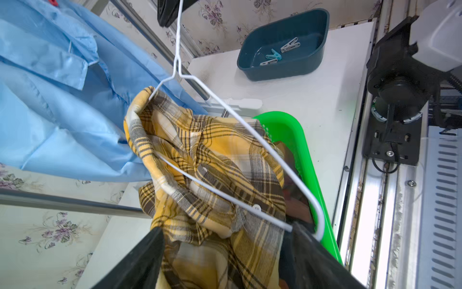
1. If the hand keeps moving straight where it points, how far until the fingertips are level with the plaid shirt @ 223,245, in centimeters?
about 8.6 centimeters
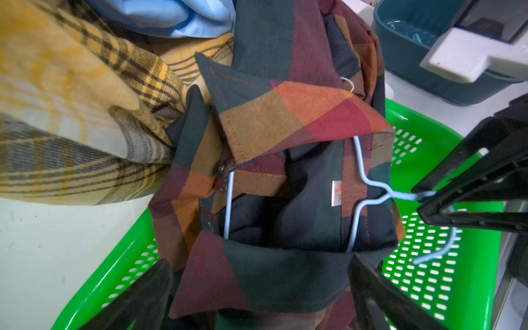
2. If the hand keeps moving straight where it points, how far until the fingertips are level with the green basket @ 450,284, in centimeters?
about 2.8 centimeters
